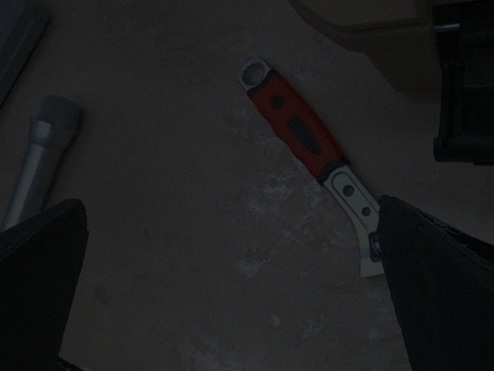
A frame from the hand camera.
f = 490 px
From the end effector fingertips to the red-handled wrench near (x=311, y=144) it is 25.2 cm.
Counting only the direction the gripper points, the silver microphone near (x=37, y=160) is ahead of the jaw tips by 26.4 cm.
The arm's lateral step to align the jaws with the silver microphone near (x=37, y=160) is 20.3 cm to the left.
